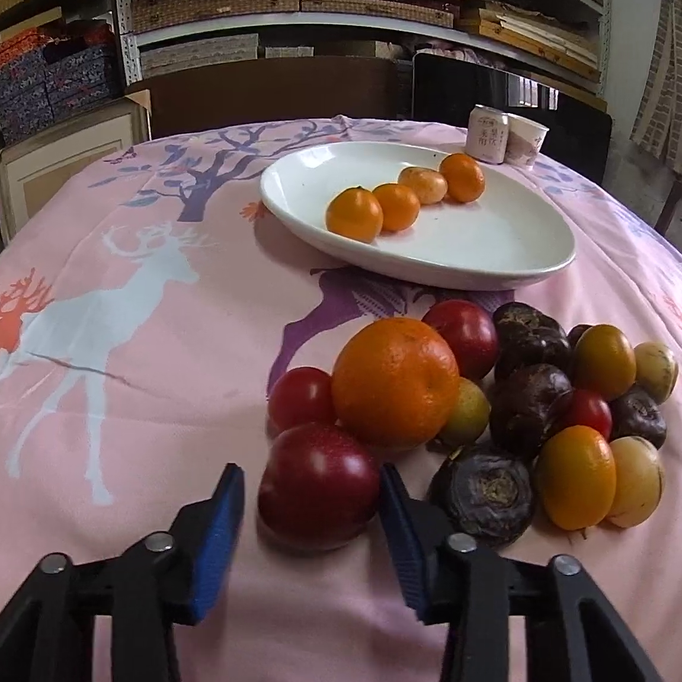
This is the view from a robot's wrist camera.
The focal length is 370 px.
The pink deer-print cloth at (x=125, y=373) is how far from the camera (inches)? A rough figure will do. 7 inches
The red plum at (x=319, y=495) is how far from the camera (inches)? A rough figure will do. 4 inches
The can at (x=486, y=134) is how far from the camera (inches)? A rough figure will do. 16 inches
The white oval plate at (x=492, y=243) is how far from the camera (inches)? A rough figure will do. 10 inches
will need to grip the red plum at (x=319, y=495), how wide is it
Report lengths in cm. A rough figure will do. 4 centimetres
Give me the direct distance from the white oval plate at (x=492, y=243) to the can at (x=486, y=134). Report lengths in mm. 327 millimetres
